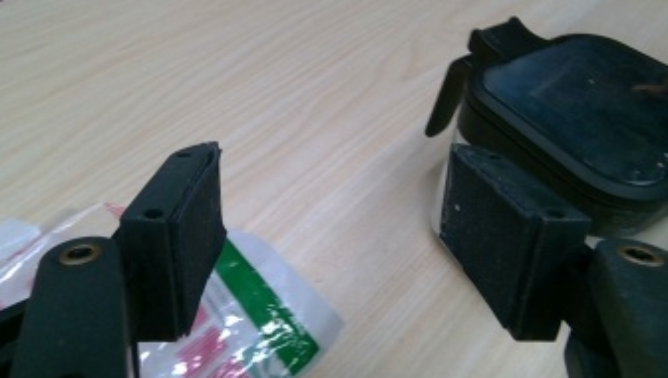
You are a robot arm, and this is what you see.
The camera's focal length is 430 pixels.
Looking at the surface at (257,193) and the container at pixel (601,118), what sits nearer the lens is the container at pixel (601,118).
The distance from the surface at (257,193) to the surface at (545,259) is 18 centimetres.
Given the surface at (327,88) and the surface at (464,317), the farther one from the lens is the surface at (327,88).
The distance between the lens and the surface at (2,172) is 24 centimetres.
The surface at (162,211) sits 7 centimetres from the camera.
